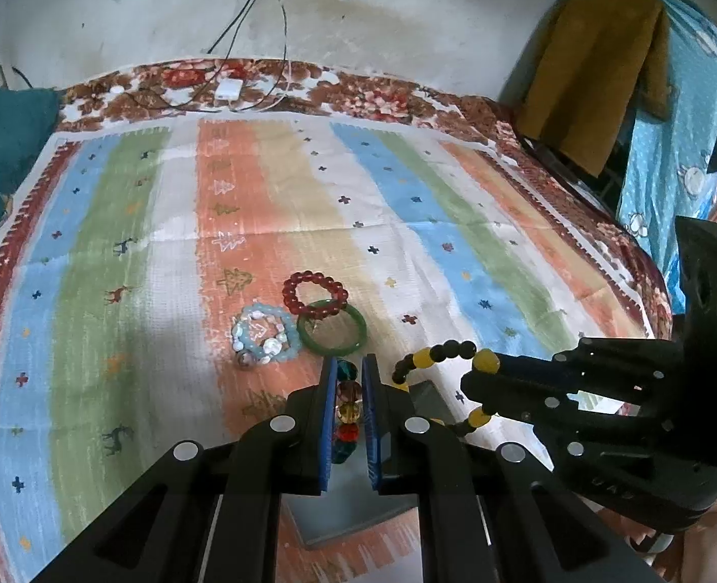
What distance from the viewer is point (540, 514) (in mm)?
48

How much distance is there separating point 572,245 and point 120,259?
0.966m

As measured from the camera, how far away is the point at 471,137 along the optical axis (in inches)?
38.75

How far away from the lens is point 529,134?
107.0cm

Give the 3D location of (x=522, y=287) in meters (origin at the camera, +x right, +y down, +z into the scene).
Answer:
(0.286, -0.006, 0.490)

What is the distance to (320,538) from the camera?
0.192m

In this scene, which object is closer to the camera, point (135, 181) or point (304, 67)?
point (135, 181)

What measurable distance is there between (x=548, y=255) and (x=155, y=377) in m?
0.737

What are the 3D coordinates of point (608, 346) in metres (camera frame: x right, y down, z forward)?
(0.144, 0.032, 0.135)

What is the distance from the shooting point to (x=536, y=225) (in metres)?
0.695

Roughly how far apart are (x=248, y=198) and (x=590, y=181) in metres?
1.287

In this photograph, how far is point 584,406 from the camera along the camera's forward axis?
0.353 metres

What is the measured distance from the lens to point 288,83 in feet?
2.542

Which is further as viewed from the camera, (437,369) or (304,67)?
(304,67)

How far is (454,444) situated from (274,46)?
1.131m

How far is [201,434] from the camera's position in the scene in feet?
0.728

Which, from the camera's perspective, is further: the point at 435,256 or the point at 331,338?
the point at 435,256
